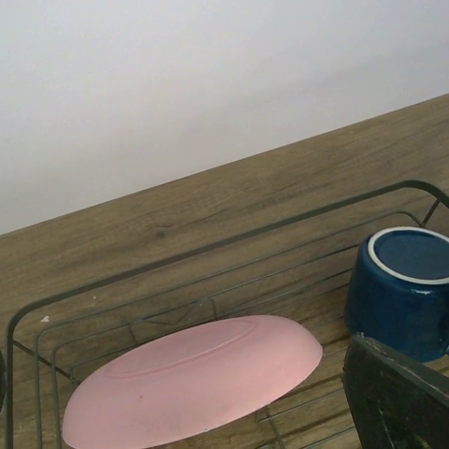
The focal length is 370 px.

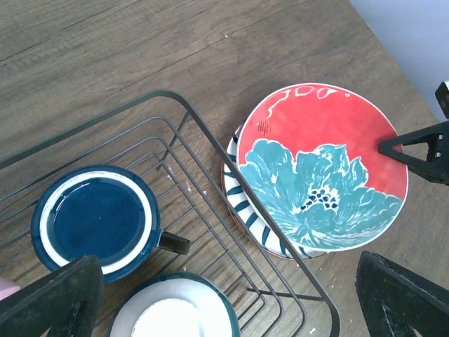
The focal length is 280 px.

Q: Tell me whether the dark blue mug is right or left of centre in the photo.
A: Left
